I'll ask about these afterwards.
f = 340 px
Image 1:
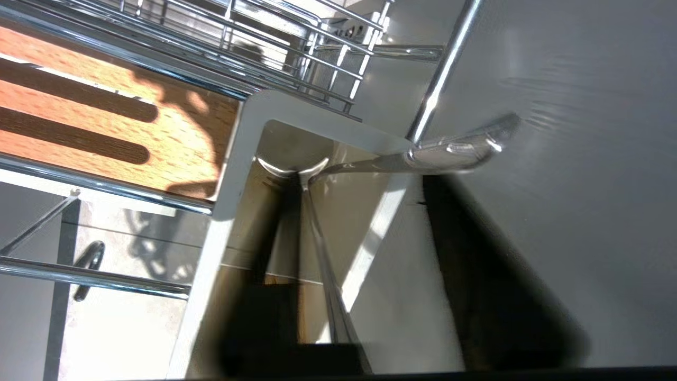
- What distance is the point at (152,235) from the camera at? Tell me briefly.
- Measured from the camera, the point at (152,235) is 76cm away.
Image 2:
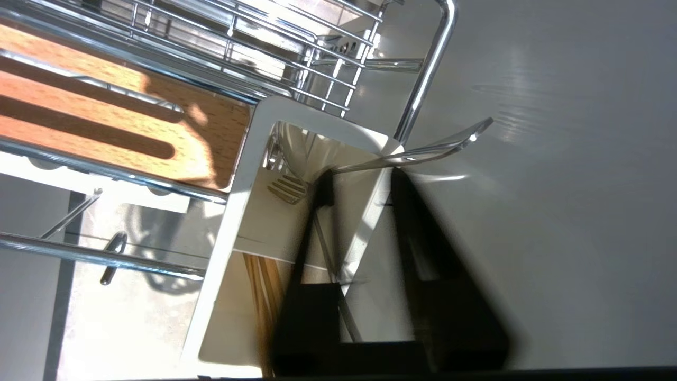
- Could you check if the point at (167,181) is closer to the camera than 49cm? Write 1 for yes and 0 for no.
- 1
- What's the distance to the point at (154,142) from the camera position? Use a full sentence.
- In this image, the depth of the point at (154,142) is roughly 20cm.
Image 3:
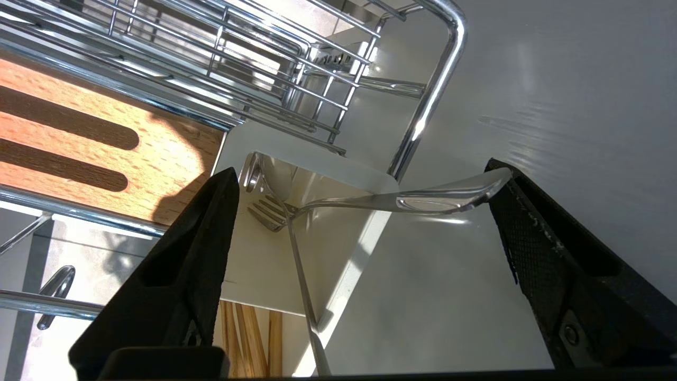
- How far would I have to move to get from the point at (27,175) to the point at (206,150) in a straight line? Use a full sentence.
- The direct distance between the point at (27,175) and the point at (206,150) works out to 8cm.
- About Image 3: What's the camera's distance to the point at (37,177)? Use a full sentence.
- The point at (37,177) has a depth from the camera of 16cm.
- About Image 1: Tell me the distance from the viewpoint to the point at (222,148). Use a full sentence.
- Looking through the camera, the point at (222,148) is about 18cm away.
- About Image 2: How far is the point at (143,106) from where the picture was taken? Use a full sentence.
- Relative to the camera, the point at (143,106) sits at a depth of 19cm.
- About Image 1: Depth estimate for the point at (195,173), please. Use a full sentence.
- The estimated depth of the point at (195,173) from the camera is 18cm.
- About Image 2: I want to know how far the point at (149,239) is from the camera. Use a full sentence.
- In camera coordinates, the point at (149,239) has a depth of 77cm.
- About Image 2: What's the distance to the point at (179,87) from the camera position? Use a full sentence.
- In camera coordinates, the point at (179,87) has a depth of 20cm.
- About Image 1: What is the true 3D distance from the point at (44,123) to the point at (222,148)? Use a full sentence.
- Between the point at (44,123) and the point at (222,148), the distance is 8cm.
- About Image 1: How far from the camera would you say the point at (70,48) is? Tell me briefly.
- From the lens, the point at (70,48) is about 15cm away.
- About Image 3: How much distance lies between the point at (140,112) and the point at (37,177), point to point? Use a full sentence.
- Measured in 3D, the distance from the point at (140,112) to the point at (37,177) is 6cm.
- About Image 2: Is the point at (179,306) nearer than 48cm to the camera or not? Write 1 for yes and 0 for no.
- 0
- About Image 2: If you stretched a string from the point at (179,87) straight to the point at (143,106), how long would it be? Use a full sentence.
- As the crow flies, the point at (179,87) to the point at (143,106) is 2cm.
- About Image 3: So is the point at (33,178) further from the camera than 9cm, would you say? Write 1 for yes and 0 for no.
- 1
